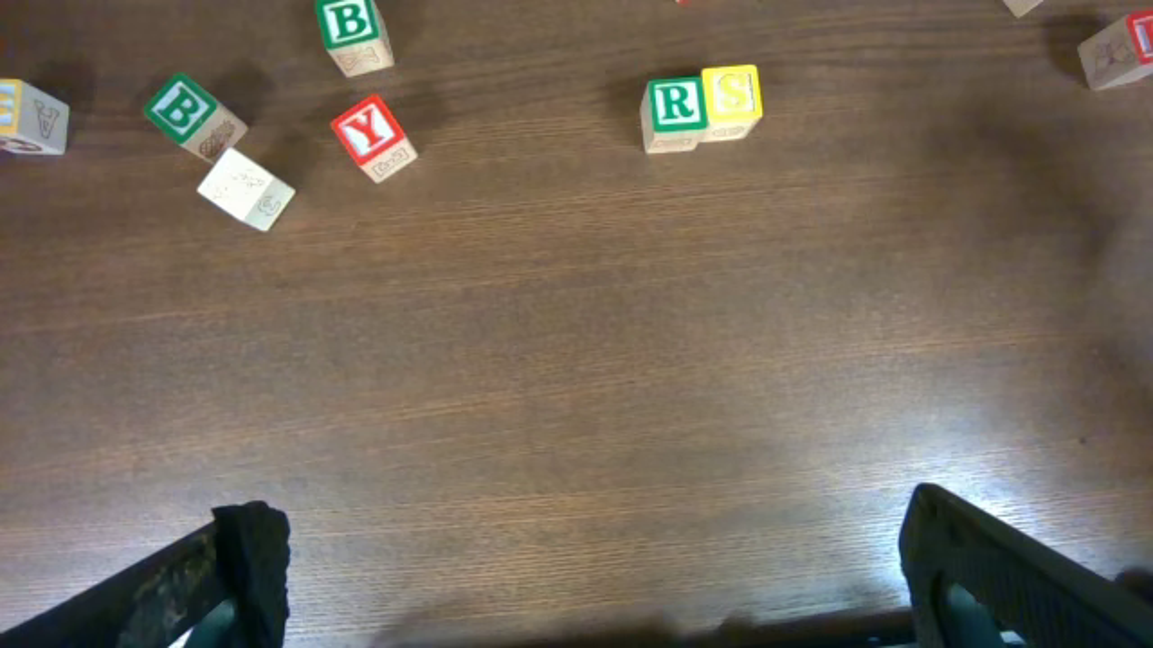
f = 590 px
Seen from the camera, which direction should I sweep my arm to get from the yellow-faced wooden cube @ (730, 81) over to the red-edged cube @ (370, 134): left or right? Left.
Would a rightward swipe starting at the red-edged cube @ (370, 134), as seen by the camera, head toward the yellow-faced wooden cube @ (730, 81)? Yes.
